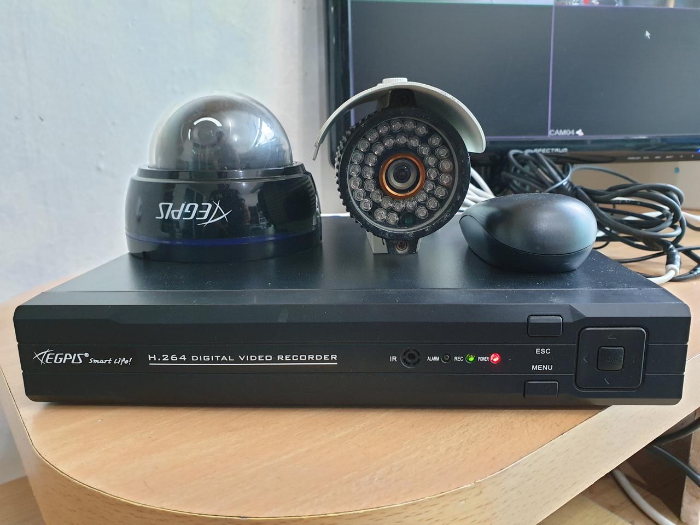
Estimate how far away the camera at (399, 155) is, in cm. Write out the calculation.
Opposite edges: (356, 94), (442, 227)
True span ≈ 8.5 cm
Apparent span = sqrt((442 - 356)^2 + (227 - 94)^2) = 158 px
Focal length ≈ 530 px
Distance = focal length * true span / apparent span = 530 * 8.5 / 158 = 28.5 cm
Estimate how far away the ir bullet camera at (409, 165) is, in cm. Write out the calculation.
Opposite edges: (361, 91), (446, 224)
True span ≈ 8.4 cm
Apparent span = sqrt((446 - 361)^2 + (224 - 91)^2) = 158 px
Distance = focal length * true span / apparent span = 530 * 8.4 / 158 = 28.2 cm
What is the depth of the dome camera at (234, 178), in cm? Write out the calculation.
Opposite edges: (125, 198), (318, 198)
True span ≈ 10.6 cm
Apparent span = 318 - 125 = 193 px
Distance = focal length * true span / apparent span = 530 * 10.6 / 193 = 29.1 cm
